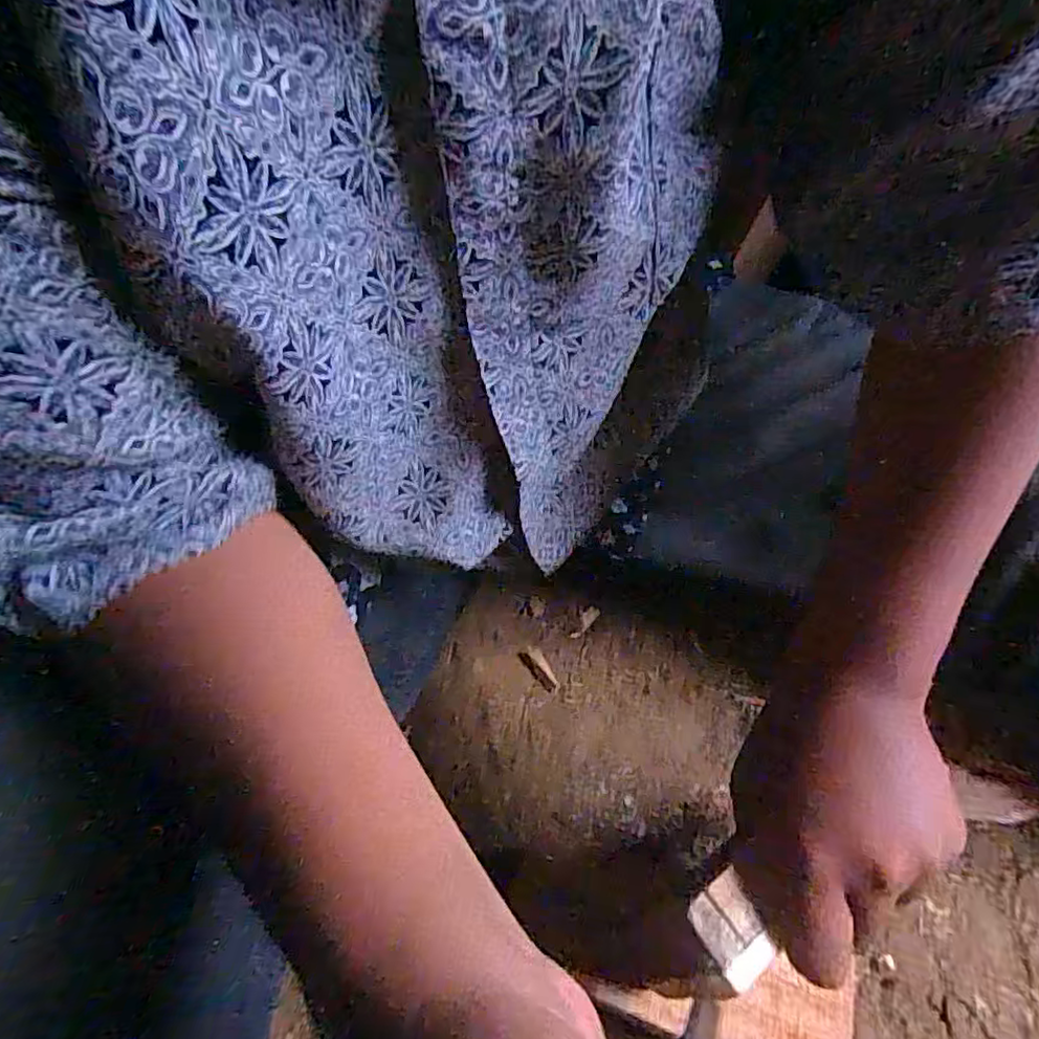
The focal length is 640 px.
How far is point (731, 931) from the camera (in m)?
0.271
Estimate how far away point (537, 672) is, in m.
0.513
